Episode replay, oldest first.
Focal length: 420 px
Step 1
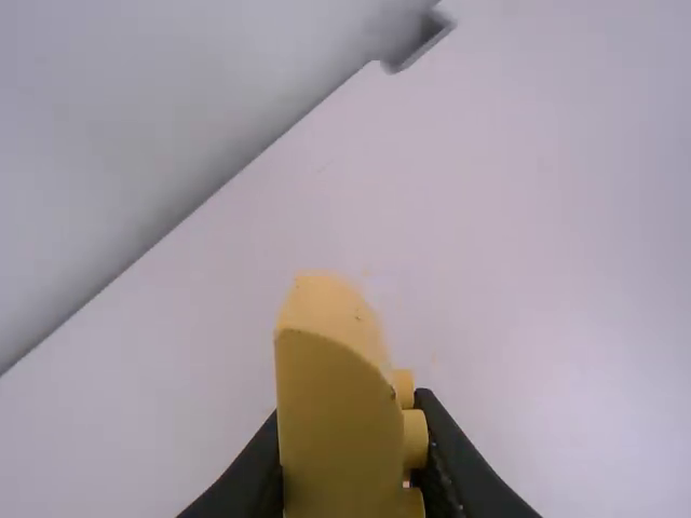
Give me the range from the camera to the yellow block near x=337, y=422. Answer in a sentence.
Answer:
The camera is 62 mm from the yellow block near x=337, y=422.
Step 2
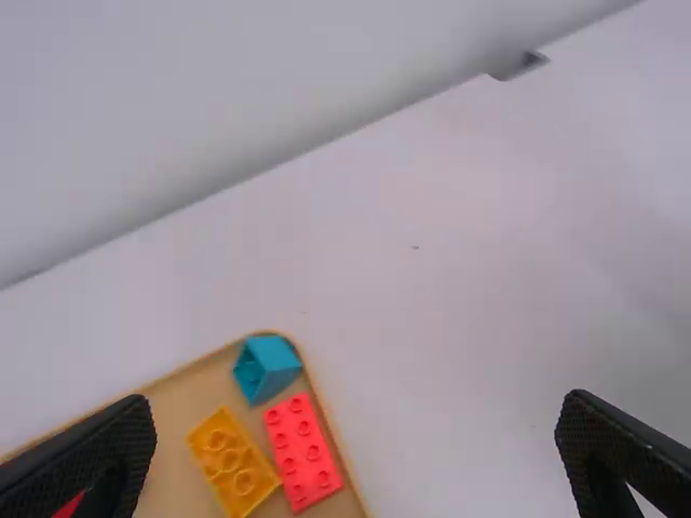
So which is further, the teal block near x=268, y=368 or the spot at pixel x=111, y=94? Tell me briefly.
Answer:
The spot at pixel x=111, y=94.
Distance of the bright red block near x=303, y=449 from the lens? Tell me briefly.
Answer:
Estimated at 253 mm.
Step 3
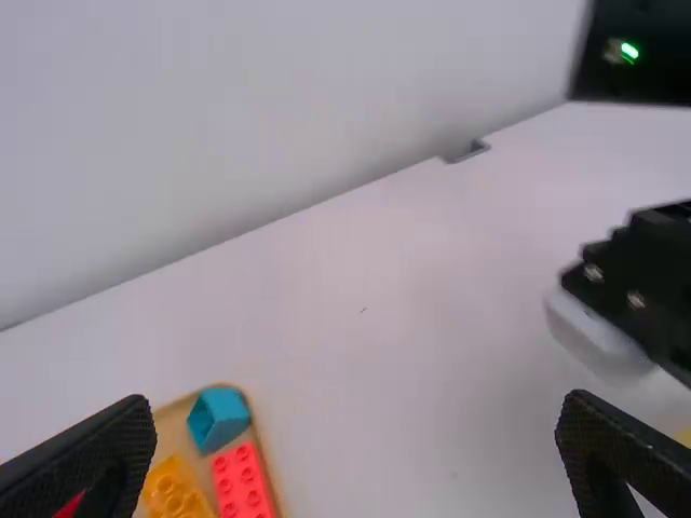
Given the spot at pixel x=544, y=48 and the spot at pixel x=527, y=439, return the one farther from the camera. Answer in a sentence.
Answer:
The more distant is the spot at pixel x=544, y=48.
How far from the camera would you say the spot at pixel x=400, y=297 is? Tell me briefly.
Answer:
Somewhere near 391 mm.
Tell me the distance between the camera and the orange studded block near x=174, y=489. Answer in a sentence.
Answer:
The depth is 274 mm.
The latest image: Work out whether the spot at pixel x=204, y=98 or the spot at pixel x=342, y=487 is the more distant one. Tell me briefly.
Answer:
Probably the spot at pixel x=204, y=98.
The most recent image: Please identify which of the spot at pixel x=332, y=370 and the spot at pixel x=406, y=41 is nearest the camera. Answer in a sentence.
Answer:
The spot at pixel x=332, y=370 is the nearer one.
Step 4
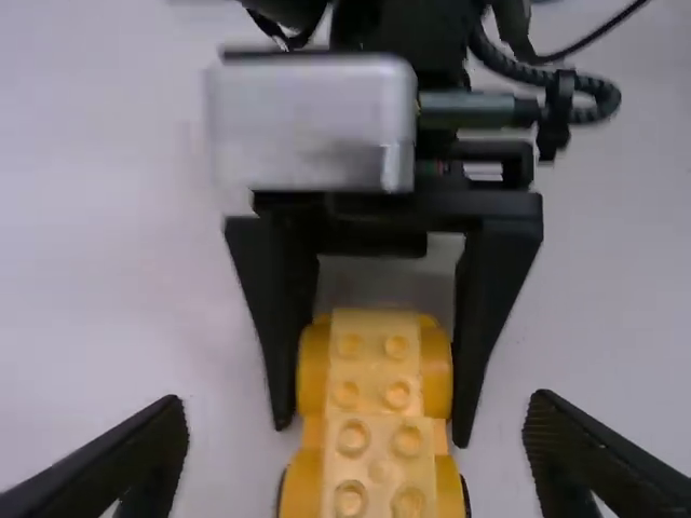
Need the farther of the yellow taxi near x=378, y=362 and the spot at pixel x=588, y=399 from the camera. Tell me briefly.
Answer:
The spot at pixel x=588, y=399, I'd say.
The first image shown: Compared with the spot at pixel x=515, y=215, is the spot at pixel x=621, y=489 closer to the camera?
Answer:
Yep
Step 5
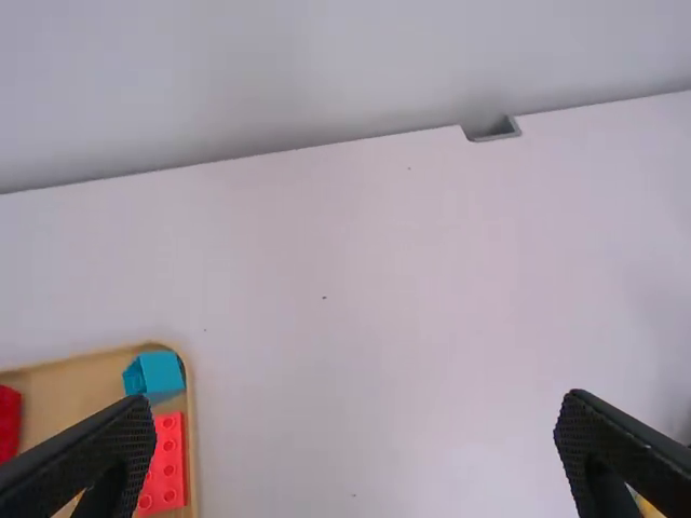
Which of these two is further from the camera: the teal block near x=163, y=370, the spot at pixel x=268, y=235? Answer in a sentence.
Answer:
The spot at pixel x=268, y=235, it's more distant.
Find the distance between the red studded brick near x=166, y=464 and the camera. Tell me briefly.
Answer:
Somewhere near 294 mm.
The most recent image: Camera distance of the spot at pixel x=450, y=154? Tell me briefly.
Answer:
About 463 mm from the camera.
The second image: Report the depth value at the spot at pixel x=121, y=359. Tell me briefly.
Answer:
Maybe 336 mm.
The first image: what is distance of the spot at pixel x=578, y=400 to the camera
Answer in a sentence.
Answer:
It's 229 mm away.
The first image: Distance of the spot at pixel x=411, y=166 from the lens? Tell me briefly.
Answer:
307 mm from the camera.
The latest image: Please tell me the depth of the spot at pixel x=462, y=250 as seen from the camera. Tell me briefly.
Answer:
Depth: 402 mm.
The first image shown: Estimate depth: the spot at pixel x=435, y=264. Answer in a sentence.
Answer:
The camera is 276 mm from the spot at pixel x=435, y=264.
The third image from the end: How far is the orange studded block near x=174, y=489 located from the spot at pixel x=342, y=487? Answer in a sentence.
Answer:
I'd say 111 mm.
